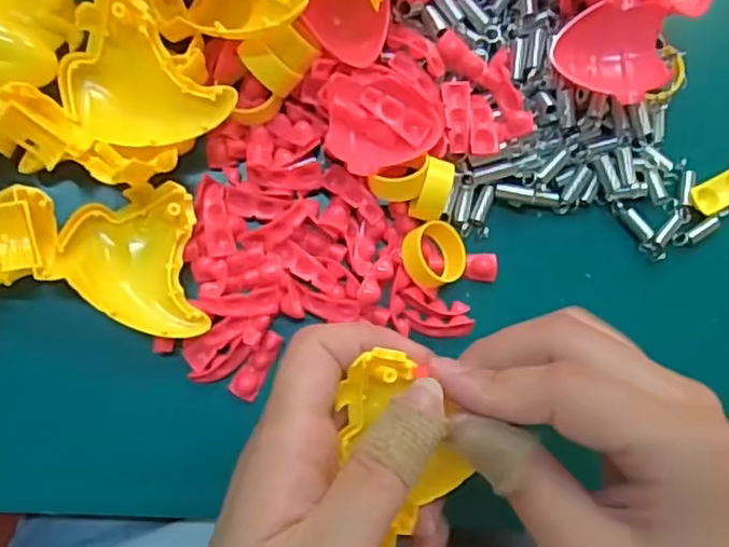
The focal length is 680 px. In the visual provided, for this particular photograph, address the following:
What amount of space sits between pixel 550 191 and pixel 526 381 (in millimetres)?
115

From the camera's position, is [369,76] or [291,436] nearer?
[291,436]

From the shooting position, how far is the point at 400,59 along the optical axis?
279 mm

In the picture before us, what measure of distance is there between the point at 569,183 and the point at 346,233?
0.097 metres

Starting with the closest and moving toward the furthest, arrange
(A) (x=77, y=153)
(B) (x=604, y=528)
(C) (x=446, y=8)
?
(B) (x=604, y=528)
(A) (x=77, y=153)
(C) (x=446, y=8)

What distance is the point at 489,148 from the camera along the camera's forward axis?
0.899ft

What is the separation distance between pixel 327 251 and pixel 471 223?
62 mm

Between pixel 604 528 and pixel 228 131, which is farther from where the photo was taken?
pixel 228 131

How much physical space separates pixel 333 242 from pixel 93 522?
10.34 inches

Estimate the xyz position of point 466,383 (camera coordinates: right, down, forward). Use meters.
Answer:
(0.032, 0.034, 0.207)

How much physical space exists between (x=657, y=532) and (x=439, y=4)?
212mm

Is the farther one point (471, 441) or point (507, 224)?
point (507, 224)

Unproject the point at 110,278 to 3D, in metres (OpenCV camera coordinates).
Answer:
(-0.097, 0.002, 0.266)

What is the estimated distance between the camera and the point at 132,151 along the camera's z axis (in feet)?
0.820

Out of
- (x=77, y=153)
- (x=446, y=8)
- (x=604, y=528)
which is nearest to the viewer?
(x=604, y=528)

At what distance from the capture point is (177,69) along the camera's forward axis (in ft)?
0.840

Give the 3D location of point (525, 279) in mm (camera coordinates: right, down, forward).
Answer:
(70, 3, 291)

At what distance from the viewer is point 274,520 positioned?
187 mm

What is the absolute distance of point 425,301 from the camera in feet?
0.921

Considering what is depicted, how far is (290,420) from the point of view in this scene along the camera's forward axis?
0.207 meters

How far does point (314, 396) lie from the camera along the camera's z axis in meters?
0.213

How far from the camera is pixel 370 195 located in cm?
27.6

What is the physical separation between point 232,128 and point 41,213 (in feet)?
0.254
